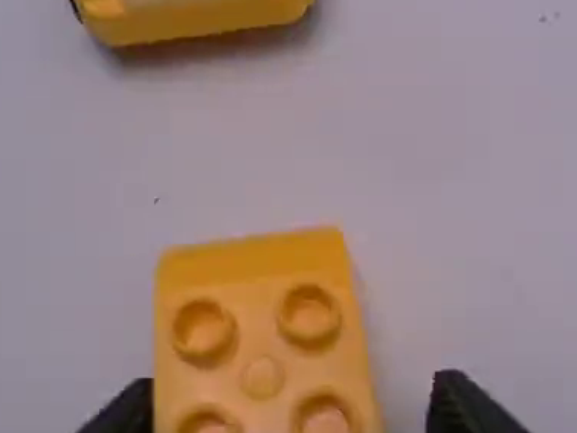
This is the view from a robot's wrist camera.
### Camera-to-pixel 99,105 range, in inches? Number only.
5.8

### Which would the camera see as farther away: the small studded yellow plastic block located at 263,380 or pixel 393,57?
pixel 393,57

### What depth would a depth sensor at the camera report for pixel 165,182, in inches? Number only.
5.2

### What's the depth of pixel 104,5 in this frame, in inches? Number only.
5.2

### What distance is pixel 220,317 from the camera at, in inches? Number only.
3.6

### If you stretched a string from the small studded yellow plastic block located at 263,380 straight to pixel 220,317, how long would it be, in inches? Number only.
0.5

